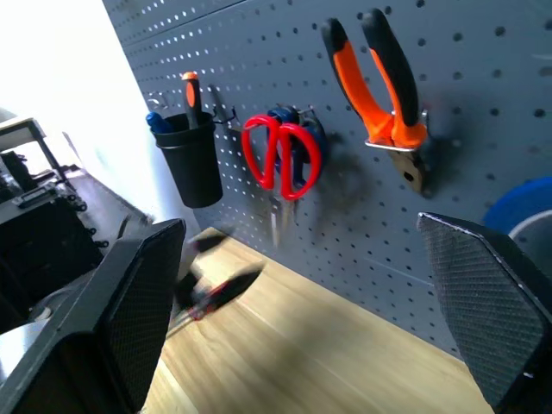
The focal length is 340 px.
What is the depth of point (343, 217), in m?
0.41
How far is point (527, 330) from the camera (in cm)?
6.2
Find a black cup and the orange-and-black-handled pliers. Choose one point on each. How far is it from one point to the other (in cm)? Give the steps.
Black cup: pixel (188, 150), depth ≈ 42.5 cm
Orange-and-black-handled pliers: pixel (399, 131), depth ≈ 23.2 cm
Offset in the image plane ≈ 19.3 cm
Depth offset = 42.5 - 23.2 = 19.3 cm
Distance = √(offset in the image plane² + depth offset²) = √(19.3² + 19.3²) = 27.3 cm
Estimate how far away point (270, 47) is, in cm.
35.0
